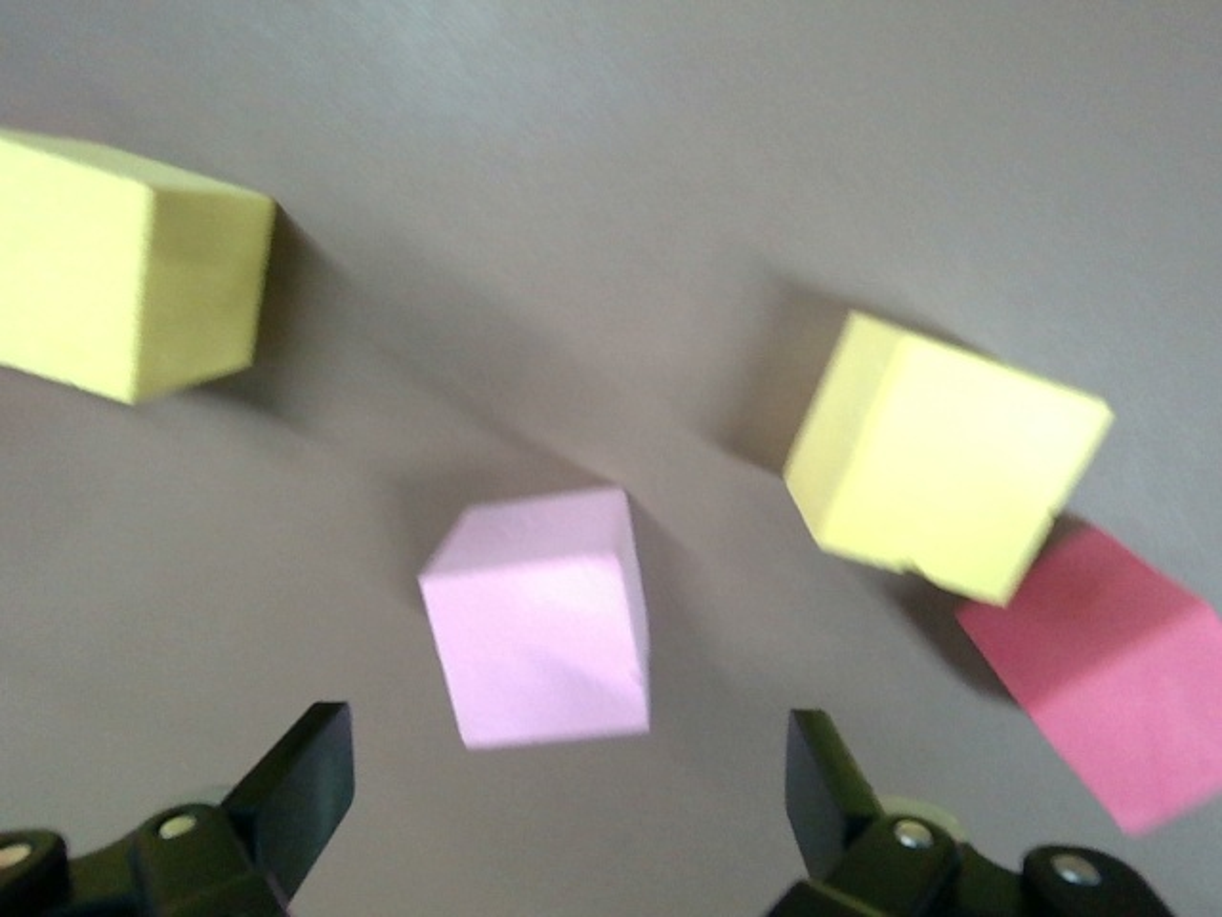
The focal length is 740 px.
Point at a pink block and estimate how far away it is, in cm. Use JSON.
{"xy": [531, 583], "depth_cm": 21.5}
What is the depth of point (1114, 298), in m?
0.242
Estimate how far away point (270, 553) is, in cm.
28.8
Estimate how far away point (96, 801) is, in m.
0.330
